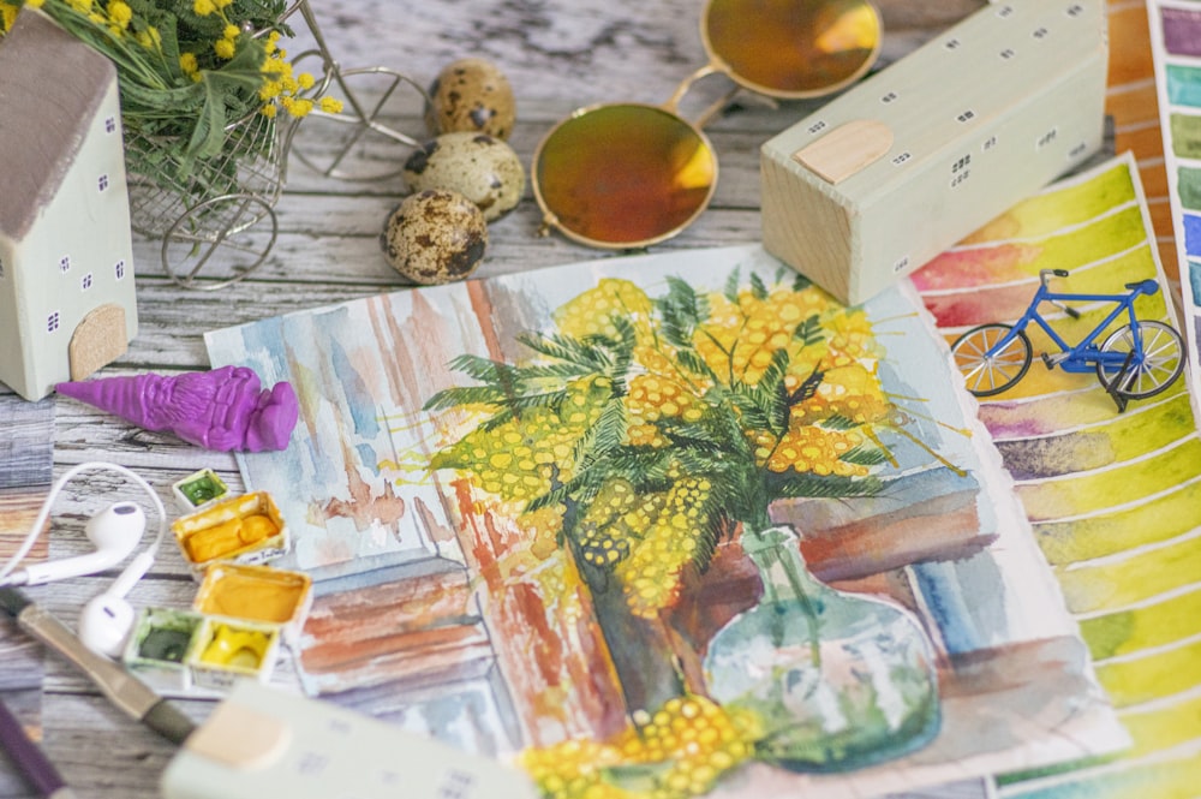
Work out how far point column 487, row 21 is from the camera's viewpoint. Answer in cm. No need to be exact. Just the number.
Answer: 66
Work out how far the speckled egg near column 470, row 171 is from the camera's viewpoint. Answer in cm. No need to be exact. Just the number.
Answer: 59
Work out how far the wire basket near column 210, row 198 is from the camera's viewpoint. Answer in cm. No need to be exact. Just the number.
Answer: 56
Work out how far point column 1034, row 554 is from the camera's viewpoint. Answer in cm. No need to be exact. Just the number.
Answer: 52
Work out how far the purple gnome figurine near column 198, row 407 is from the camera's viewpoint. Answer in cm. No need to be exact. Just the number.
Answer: 55
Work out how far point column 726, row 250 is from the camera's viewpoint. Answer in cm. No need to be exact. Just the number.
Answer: 59
